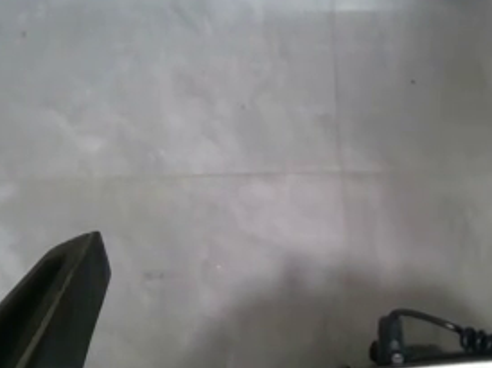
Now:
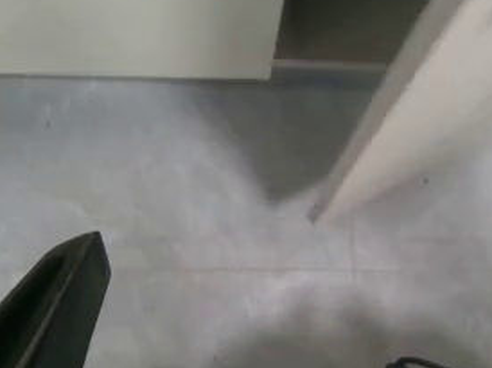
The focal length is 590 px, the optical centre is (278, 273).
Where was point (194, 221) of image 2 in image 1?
[180, 127]
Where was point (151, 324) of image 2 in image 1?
[141, 231]
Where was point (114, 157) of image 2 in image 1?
[94, 63]
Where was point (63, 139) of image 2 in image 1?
[41, 46]
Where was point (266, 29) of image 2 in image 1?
out of view
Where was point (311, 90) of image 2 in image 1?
out of view
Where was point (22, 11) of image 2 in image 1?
out of view
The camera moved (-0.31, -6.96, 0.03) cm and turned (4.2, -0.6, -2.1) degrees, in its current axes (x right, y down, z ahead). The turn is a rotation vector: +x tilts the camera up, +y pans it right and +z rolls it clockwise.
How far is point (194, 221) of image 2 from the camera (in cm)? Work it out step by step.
In image 1: (180, 127)
Lens distortion: small
Corrected for the turn = (180, 127) rotated by (-4.2, 0.6, 2.1) degrees = (192, 169)
Parallax in y = 169 - 221 = -52 px
Pixels from centre = 169 - 273 = -104 px
Depth = (focal length · move down - pixels from centre · move ahead) / parallax = (590 · (-6.96) - (-104) · 0.03) / (-52) = (-4106.4 - (-3.12)) / (-52) = -4103.28 / (-52) = 78.9 cm
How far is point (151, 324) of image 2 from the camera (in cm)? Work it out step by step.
In image 1: (141, 231)
Lens distortion: small
Corrected for the turn = (141, 231) rotated by (-4.2, 0.6, 2.1) degrees = (149, 270)
Parallax in y = 270 - 324 = -54 px
Pixels from centre = 270 - 273 = -3 px
Depth = (focal length · move down - pixels from centre · move ahead) / parallax = (590 · (-6.96) - (-3) · 0.03) / (-54) = (-4106.4 - (-0.09)) / (-54) = -4106.31 / (-54) = 76.0 cm
